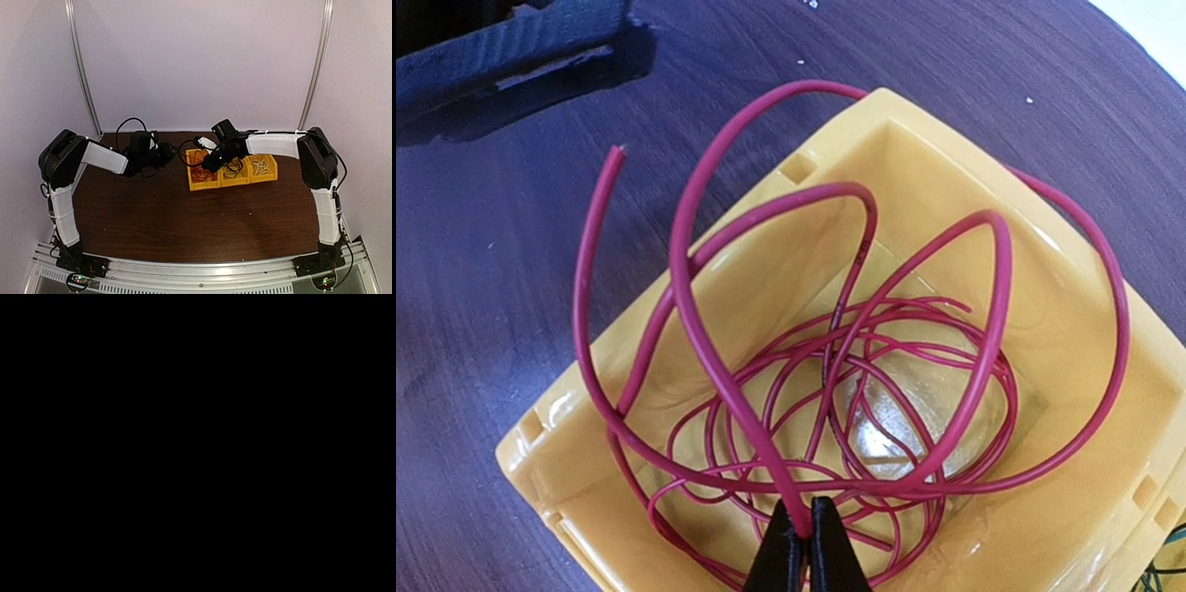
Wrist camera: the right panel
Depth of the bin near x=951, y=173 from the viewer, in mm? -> Looks like 92 millimetres.
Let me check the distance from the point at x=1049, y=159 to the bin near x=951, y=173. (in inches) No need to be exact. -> 5 inches
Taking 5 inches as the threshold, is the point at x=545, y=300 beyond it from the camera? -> Yes.
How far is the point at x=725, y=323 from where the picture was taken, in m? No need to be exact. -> Depth: 0.11 metres.
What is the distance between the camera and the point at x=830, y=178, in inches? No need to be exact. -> Roughly 4 inches.
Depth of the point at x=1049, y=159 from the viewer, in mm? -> The camera is 171 millimetres from the point at x=1049, y=159.
